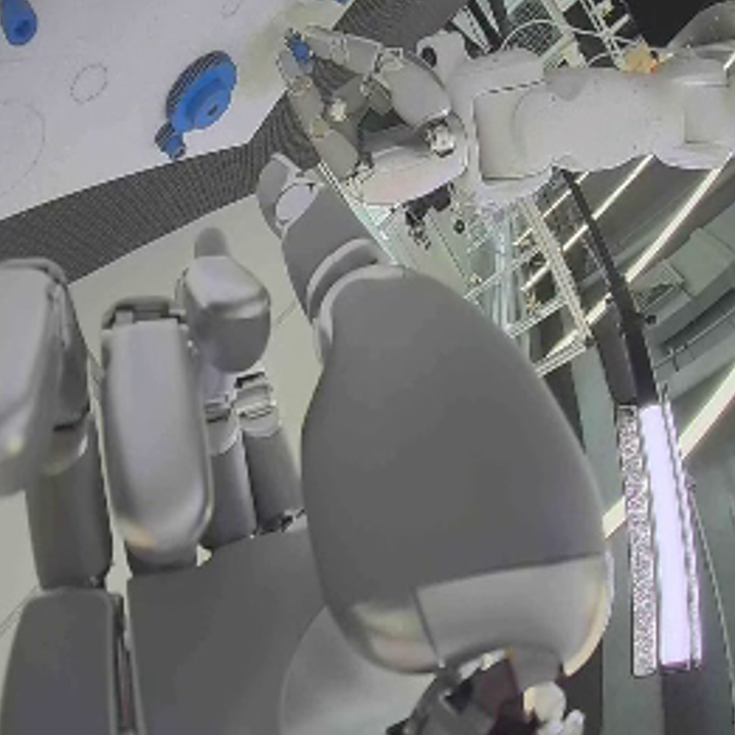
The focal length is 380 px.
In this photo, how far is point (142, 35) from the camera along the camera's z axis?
0.150 m

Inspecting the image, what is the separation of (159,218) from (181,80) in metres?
0.200

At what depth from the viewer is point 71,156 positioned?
17.9 centimetres

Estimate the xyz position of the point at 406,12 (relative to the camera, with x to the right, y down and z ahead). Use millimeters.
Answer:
(63, -375, 414)

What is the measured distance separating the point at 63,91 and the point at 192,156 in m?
0.198

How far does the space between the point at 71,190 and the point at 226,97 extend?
131mm

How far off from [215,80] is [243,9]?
0.047 m

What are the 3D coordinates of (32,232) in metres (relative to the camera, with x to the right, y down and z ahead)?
(-0.246, -0.073, 0.201)

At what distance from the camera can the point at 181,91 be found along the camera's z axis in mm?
212

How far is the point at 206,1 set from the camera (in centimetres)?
16.8

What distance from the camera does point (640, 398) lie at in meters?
0.595

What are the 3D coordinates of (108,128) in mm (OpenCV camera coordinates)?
(-169, -123, 189)

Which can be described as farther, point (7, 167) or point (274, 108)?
point (274, 108)

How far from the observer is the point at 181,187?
0.362m

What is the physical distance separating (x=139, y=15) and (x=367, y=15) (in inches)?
11.70

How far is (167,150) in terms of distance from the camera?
0.814 ft

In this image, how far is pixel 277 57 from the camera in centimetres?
28.8

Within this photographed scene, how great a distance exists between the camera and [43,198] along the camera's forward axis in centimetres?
18.5

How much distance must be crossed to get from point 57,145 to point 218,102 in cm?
12.2
